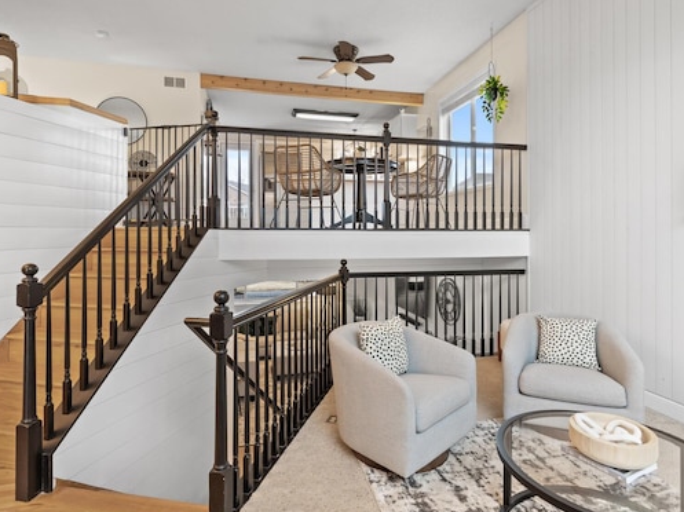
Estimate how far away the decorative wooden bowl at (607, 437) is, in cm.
167.7
